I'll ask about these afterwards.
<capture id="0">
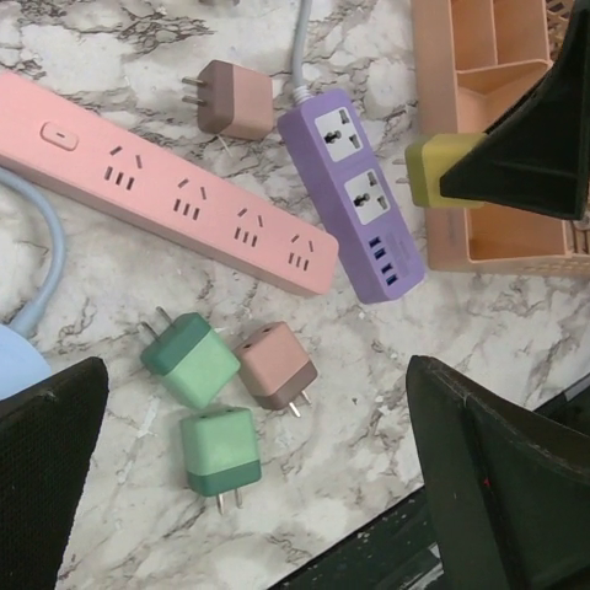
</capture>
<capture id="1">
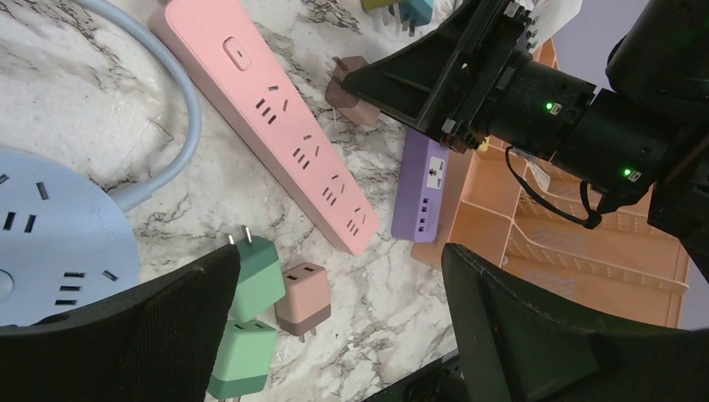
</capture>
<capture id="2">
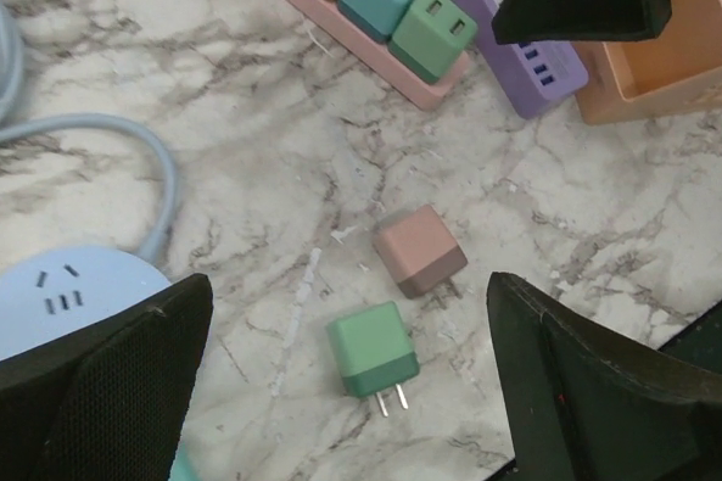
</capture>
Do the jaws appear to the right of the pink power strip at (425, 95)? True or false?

false

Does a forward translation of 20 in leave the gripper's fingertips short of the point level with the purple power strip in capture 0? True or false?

false

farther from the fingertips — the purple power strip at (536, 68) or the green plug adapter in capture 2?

the purple power strip

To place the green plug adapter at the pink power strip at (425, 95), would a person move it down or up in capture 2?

up

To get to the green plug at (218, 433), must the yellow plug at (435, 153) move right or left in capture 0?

left

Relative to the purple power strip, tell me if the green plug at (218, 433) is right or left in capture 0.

left

